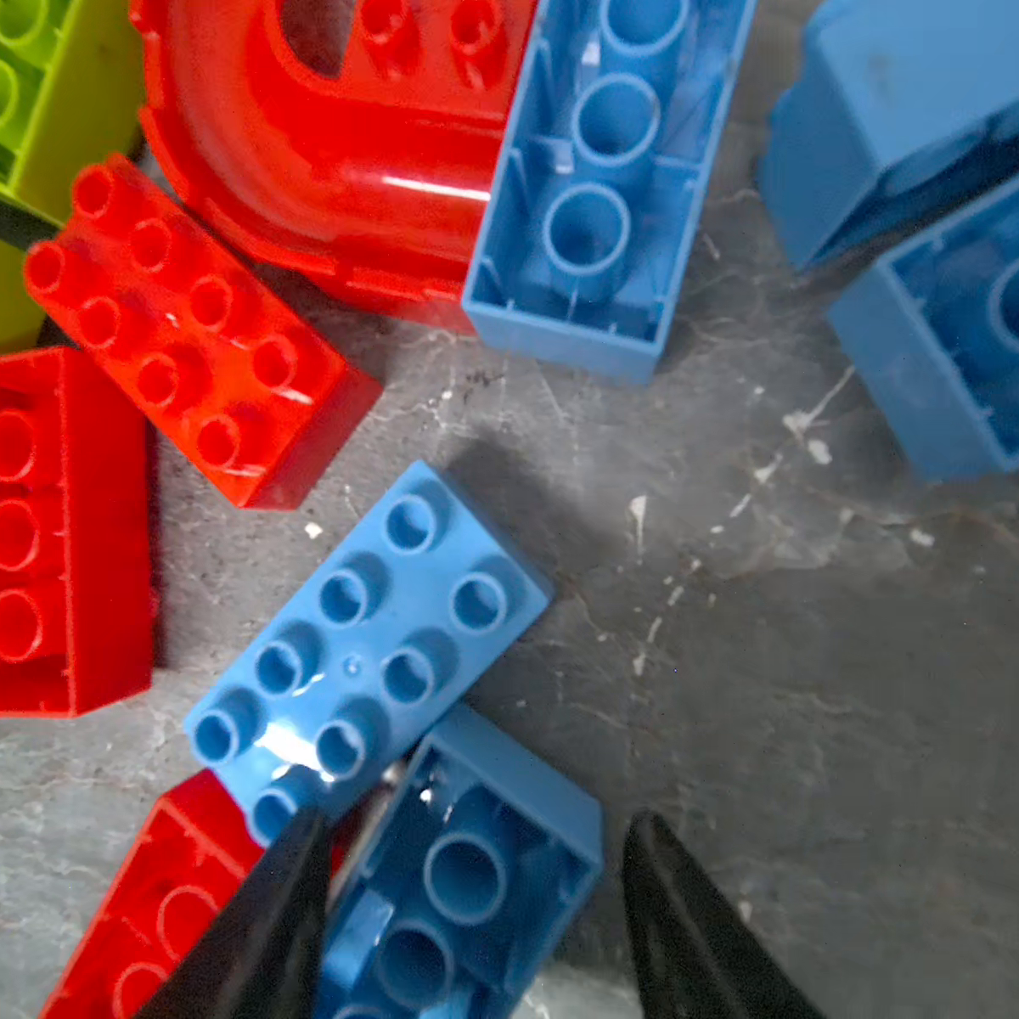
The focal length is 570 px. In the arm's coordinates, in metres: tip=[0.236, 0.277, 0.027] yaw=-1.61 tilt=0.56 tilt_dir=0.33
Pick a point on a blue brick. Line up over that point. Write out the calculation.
Blue brick: at (467, 881)
Where the gripper would land: (476, 835)
Error right in the picture ≈ -0.002 m
Error up in the picture ≈ -0.006 m
Picture right, in the arm's axes = (cos(yaw), sin(yaw)) = (cos(-1.61), sin(-1.61)) = (-0.039, -0.999)
Picture up, in the arm's axes = (-sin(yaw), cos(yaw)) = (0.999, -0.039)
Move = error right × picture right + error up × picture up = -0.002 × (-0.039, -0.999) + (-0.006) × (0.999, -0.039) = (-0.006, 0.002) m
Goal = tip + move = (0.236, 0.277) + (-0.006, 0.002) = (0.230, 0.279) m
Length of the move = √((-0.006)² + 0.002²) = 0.006 m
Already lined up (within 0.02 m)? 0.006 < 0.02, so yes
